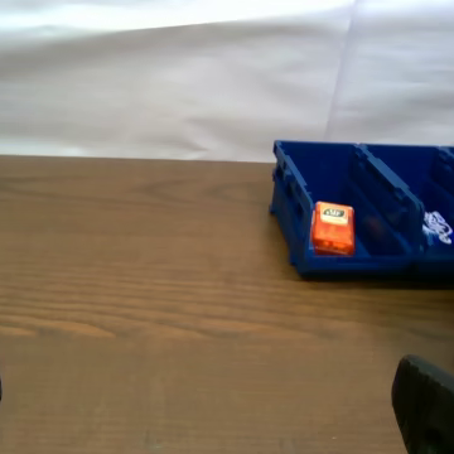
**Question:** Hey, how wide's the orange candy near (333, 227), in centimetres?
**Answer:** My estimate is 4.0 centimetres.

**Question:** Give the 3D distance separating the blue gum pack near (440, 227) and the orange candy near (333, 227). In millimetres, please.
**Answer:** It comes to 124 millimetres.

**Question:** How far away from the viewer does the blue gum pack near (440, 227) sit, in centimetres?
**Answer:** Somewhere near 41.6 centimetres.

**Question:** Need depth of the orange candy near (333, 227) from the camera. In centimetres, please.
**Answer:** I'd estimate 38.7 centimetres.

